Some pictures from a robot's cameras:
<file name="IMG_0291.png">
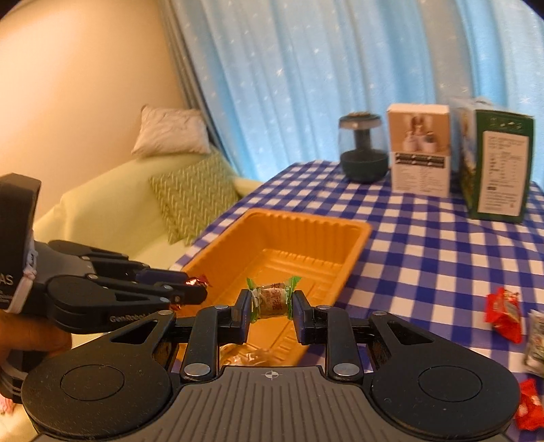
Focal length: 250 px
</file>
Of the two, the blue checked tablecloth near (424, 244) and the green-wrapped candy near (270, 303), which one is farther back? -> The farther one is the blue checked tablecloth.
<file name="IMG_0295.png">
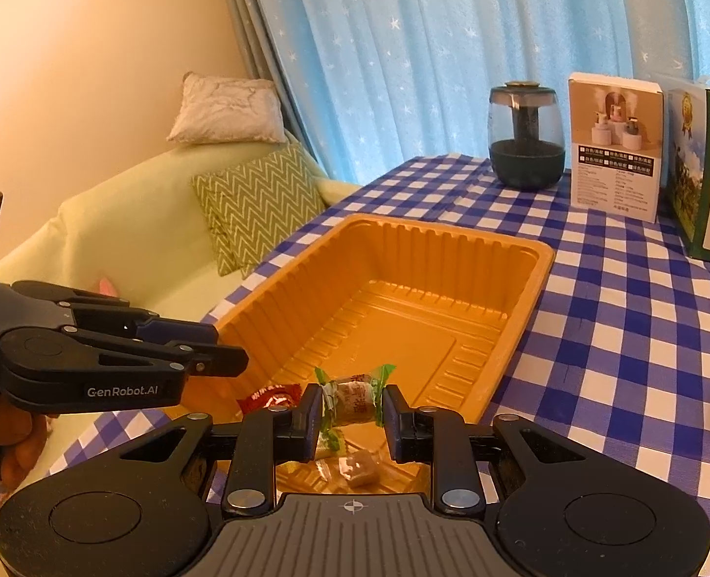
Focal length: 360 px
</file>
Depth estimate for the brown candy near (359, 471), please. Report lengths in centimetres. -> That's 21 centimetres.
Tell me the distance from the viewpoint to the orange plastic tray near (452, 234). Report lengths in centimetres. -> About 32 centimetres from the camera.
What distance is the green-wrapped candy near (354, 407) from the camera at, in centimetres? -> Around 13 centimetres.
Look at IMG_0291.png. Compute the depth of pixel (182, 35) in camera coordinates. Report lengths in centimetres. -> I'd estimate 110 centimetres.
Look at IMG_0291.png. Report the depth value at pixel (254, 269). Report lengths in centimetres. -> 41 centimetres or so.
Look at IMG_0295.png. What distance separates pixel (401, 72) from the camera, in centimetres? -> Depth: 90 centimetres.
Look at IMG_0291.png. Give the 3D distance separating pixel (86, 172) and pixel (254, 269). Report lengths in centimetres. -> My estimate is 135 centimetres.
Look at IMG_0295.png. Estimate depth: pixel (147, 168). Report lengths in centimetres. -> Approximately 111 centimetres.
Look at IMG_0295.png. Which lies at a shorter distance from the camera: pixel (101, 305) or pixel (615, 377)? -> Pixel (101, 305), I think.
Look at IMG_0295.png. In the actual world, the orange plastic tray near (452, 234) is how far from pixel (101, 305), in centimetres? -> Just about 28 centimetres.
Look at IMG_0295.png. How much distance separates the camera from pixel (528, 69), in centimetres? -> About 63 centimetres.
